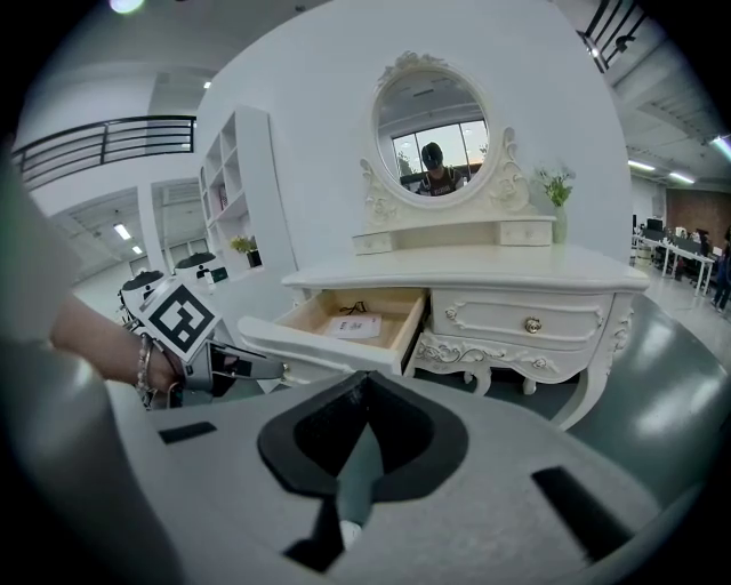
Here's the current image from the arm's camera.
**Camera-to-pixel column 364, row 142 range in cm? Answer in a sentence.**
It's about 62.9 centimetres away.

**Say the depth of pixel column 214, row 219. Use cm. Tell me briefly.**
Estimated at 118.3 centimetres.

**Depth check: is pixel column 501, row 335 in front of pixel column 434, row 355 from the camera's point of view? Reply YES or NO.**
YES

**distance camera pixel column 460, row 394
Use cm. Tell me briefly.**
7.2 centimetres from the camera.

